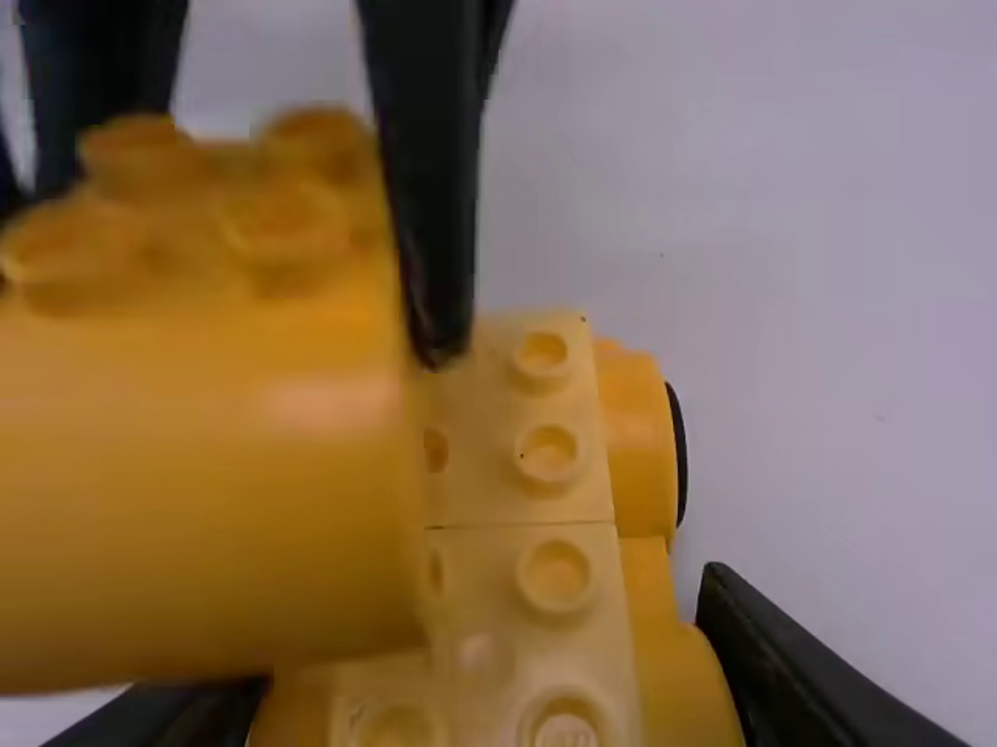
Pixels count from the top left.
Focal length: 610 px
Q: How far left/right must the TCP travel to sit in line with the block @ 514,431? In millimeters, please. Number only. Use signs: + is left.
A: -1
Q: What up/down adjustment of the end effector, in its own frame, centers it on the block @ 514,431? In millimeters, please. Number only. Count down as positive.
A: -33
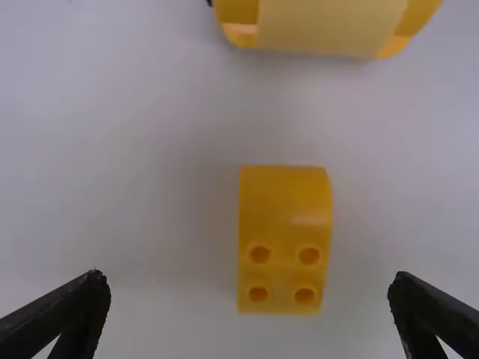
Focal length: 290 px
Q: How far left/right must the TCP travel to sit in line with the curved yellow-orange studded plastic brick @ 285,201? In millimeters, please. Number only. Count left as positive.
A: -12
Q: What up/down adjustment of the end effector, in its own frame, centers it on the yellow curved block @ 360,29? In millimeters, please. Number only. Use signs: + is down.
A: -75
